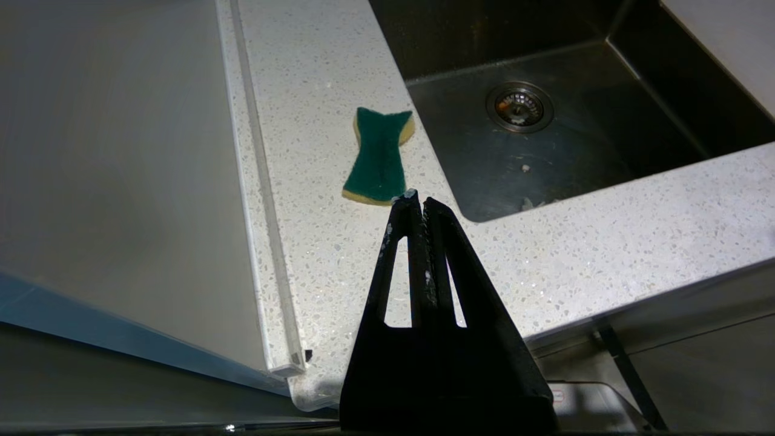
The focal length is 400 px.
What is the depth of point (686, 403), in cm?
83.3
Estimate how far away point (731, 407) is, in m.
0.74
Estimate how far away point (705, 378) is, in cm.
77.4
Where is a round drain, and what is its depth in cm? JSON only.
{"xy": [521, 111], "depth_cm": 67.0}
